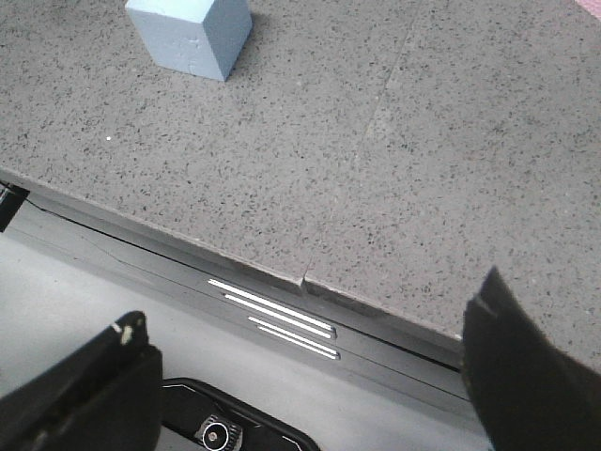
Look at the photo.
To center the blue block at x=191, y=37 on the gripper's axis, what sideways and vertical motion is required?
Options: 7.7 centimetres to the left; 7.3 centimetres up | 7.7 centimetres to the right; 7.3 centimetres up | 7.7 centimetres to the left; 7.3 centimetres down | 7.7 centimetres to the right; 7.3 centimetres down
7.7 centimetres to the left; 7.3 centimetres up
Is the blue block at x=191, y=37 still farther away than 9.9 centimetres along the line the tool tip is pointing?
Options: No | Yes
Yes
